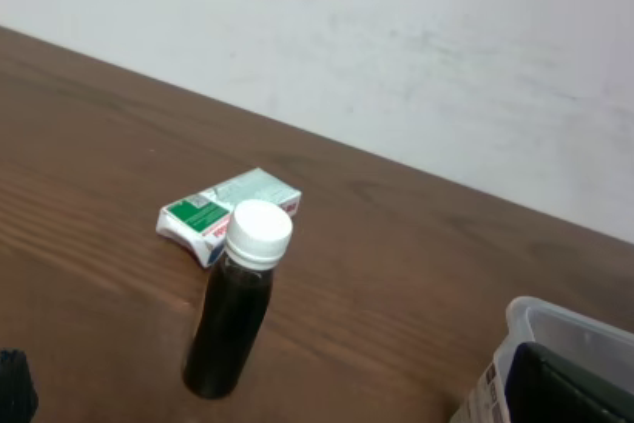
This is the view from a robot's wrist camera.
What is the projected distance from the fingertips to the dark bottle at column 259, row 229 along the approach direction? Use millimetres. 129 millimetres
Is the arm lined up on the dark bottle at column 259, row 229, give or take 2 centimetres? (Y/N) N
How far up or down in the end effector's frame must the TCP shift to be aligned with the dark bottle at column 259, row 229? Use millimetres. down: 44 millimetres
